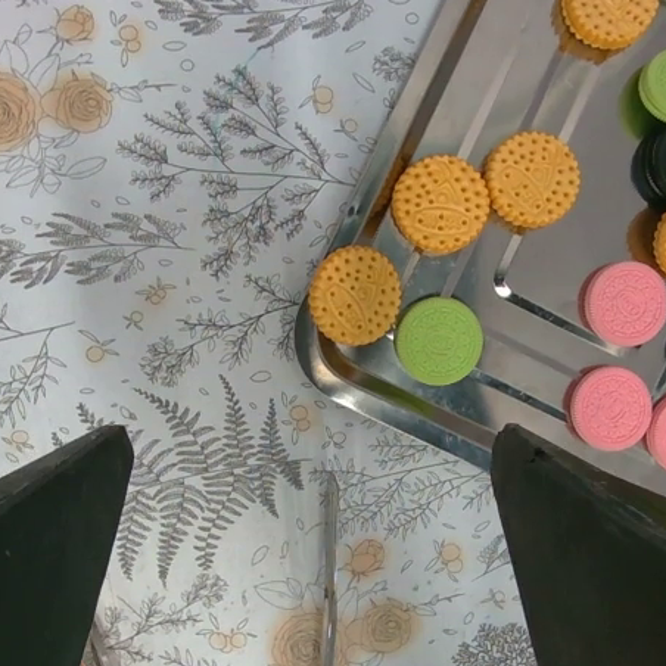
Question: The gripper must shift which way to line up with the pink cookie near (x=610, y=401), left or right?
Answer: Confirmed: right.

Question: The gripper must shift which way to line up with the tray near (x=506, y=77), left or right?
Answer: Confirmed: right.

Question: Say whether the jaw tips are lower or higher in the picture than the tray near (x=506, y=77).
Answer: In the picture, the jaw tips appear lower than the tray near (x=506, y=77).

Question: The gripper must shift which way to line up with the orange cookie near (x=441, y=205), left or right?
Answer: Confirmed: right.

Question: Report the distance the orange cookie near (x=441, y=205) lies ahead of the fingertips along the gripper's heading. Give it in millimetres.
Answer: 180 mm.

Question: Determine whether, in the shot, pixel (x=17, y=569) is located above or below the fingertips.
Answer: Pixel (x=17, y=569) appears below the fingertips in the shot.

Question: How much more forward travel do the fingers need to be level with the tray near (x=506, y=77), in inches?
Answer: Close to 9.6 in.

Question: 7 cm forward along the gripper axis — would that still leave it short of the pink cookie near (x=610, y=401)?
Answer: Yes.

